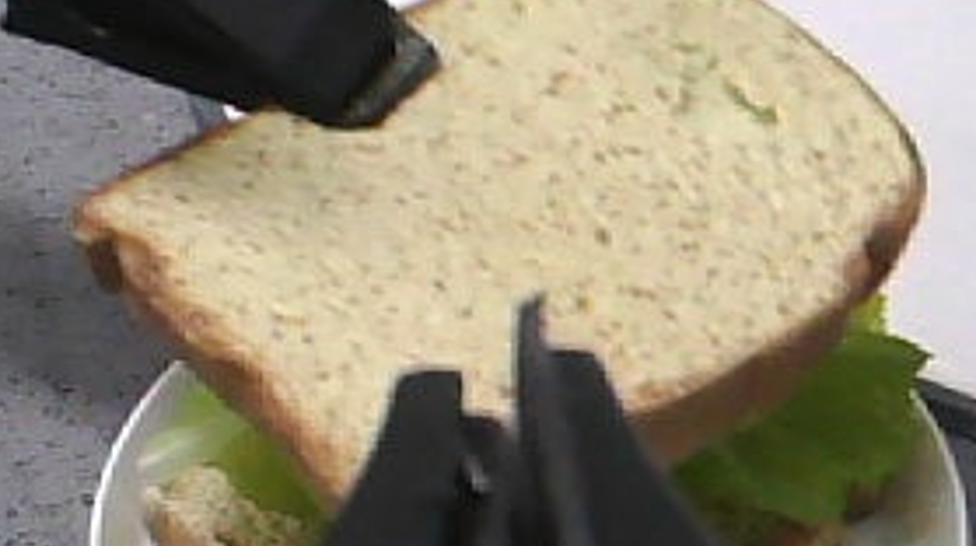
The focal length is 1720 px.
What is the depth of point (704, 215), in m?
0.336
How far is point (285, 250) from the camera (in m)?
0.328
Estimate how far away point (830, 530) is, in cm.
36.3
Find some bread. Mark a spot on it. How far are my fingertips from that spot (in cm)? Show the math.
Where the fingertips would meet: pixel (516, 495), depth ≈ 11.7 cm
Bread: pixel (634, 152), depth ≈ 34.6 cm
Forward = object depth − fingertip depth = 34.6 − 11.7 = 22.9 cm
Right of the fingertips ≈ 3.0 cm
Down from the fingertips ≈ -0.6 cm
Distance = √(forward² + right² + down²) = √(22.9² + 3.0² + (-0.6)²) = 23.1 cm
